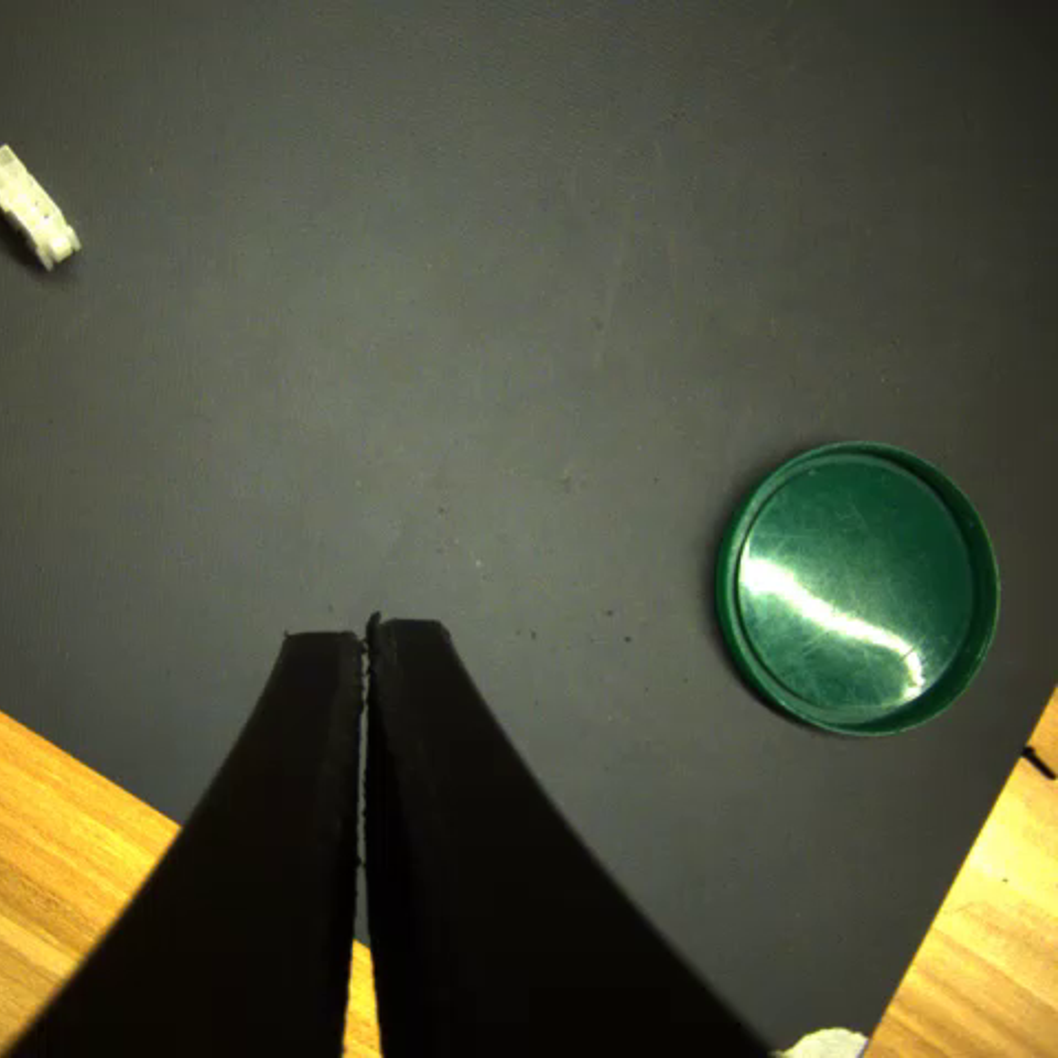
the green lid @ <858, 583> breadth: 8cm
